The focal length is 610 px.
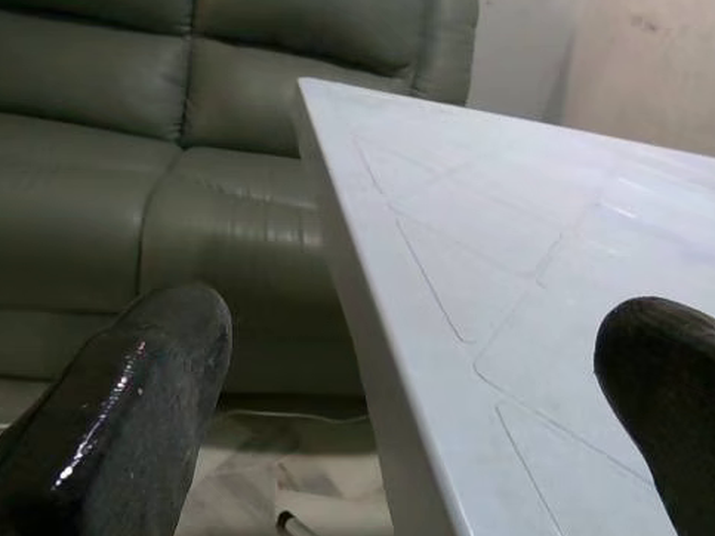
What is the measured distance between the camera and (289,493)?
1.013m

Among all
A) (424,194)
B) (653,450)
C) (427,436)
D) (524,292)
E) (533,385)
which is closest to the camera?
(653,450)

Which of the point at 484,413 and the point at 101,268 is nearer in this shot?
the point at 484,413

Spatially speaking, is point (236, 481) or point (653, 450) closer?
point (653, 450)

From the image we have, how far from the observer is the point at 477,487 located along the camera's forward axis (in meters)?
0.187

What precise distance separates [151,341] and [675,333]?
70 mm

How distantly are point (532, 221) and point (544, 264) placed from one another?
80 mm

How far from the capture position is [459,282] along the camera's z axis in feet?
1.048

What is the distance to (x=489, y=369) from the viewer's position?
250 millimetres

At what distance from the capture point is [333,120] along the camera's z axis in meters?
0.573

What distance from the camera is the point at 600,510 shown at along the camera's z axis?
0.625 feet

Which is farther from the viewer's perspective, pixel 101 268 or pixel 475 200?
pixel 101 268

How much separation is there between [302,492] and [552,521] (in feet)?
3.043

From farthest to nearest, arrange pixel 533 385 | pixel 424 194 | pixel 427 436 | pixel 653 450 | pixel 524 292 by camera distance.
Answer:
pixel 424 194, pixel 524 292, pixel 533 385, pixel 427 436, pixel 653 450

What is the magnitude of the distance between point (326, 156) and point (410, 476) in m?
0.314

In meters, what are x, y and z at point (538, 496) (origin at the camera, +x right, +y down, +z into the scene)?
(0.058, 0.073, 0.190)

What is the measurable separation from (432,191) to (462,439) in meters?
0.273

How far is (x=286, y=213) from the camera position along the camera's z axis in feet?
3.300

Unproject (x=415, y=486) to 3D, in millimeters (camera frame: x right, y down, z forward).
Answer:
(19, 73, 201)

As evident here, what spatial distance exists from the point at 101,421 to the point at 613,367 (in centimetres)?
7.6

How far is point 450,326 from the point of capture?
27.5 centimetres

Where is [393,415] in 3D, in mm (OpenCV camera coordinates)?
(14, 57, 231)

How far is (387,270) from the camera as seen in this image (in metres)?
0.312
